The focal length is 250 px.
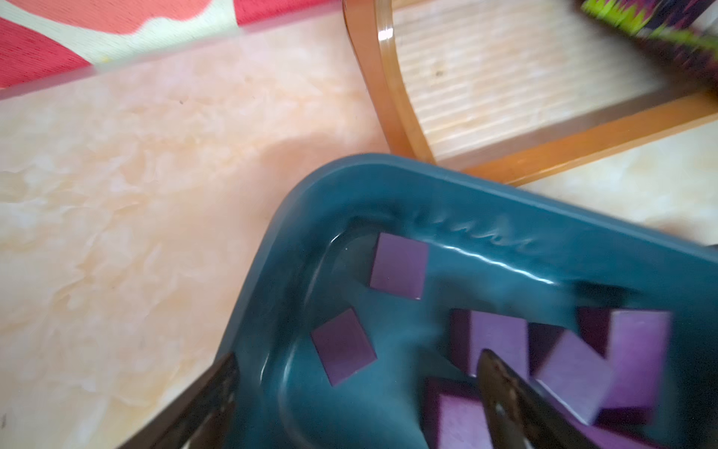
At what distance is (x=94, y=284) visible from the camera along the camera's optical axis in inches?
6.88

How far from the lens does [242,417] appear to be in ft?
0.400

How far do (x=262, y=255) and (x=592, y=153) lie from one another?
0.207 m

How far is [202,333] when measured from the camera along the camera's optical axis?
16.4 centimetres

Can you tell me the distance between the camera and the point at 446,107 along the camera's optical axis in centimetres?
20.1

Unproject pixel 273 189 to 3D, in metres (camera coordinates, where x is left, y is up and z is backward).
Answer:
(0.061, 0.021, -0.188)

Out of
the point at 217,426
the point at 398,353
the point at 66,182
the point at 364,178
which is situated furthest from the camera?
the point at 66,182

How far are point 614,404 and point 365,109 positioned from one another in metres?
0.233

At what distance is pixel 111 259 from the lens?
0.587ft

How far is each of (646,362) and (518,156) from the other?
0.124 m

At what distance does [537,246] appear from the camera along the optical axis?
13.9 centimetres

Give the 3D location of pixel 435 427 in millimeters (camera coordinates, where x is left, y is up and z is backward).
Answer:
(-40, -96, -124)

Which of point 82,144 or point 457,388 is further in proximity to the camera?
point 82,144

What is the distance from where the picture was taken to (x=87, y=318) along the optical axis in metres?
0.169

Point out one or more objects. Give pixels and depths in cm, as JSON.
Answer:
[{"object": "loose purple cube", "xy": [344, 345], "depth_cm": 14.5}, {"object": "teal storage bin", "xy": [295, 241], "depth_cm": 13.4}]

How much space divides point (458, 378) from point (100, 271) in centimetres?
25.0

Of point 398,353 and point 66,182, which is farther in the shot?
point 66,182

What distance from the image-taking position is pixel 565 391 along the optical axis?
0.408ft
